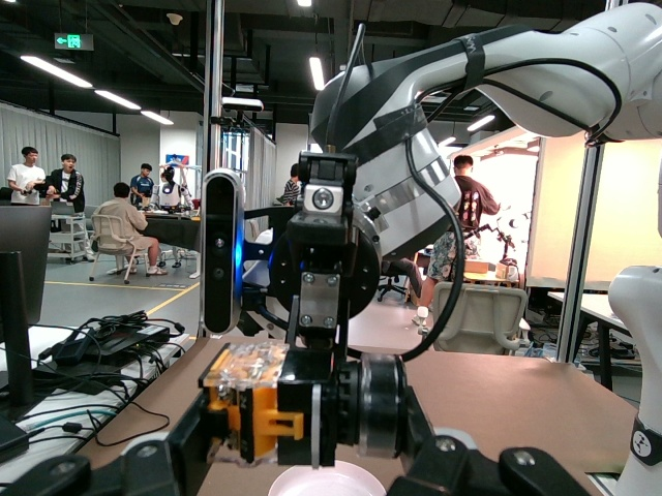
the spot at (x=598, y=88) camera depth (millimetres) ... 412
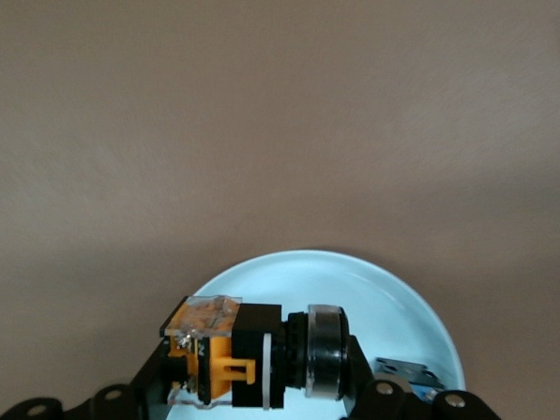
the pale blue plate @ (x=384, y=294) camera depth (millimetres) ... 220
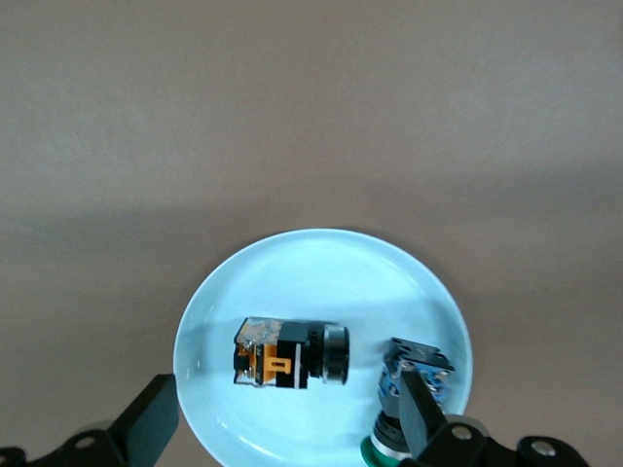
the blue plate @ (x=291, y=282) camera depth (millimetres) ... 238
